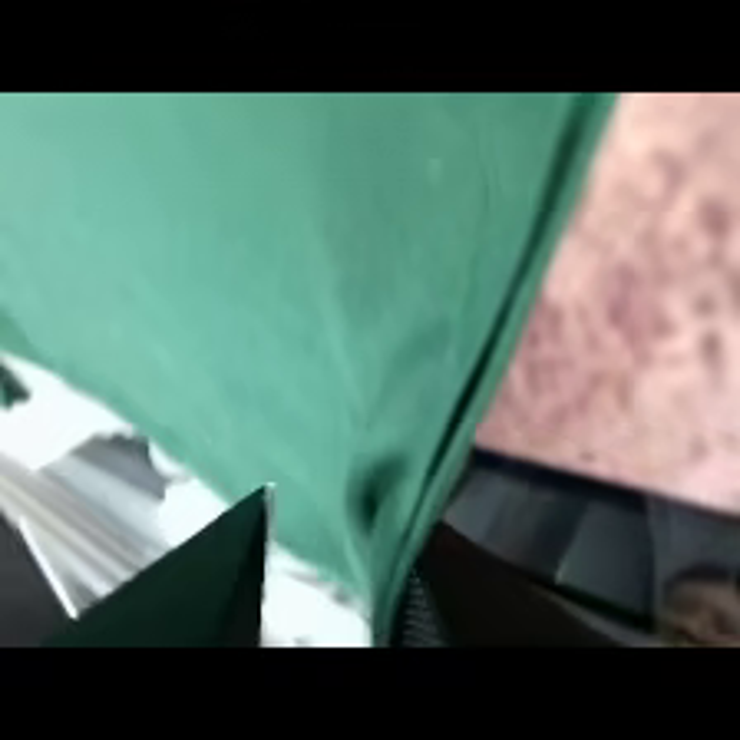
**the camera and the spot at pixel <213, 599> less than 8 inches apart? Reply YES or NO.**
YES

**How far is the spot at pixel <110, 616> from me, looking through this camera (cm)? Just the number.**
10.7

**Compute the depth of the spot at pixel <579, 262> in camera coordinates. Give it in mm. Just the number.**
152

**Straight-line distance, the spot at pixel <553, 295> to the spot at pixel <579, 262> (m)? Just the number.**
0.010

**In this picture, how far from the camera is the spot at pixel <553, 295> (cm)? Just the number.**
16.1

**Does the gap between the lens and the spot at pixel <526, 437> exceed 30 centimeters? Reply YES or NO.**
NO

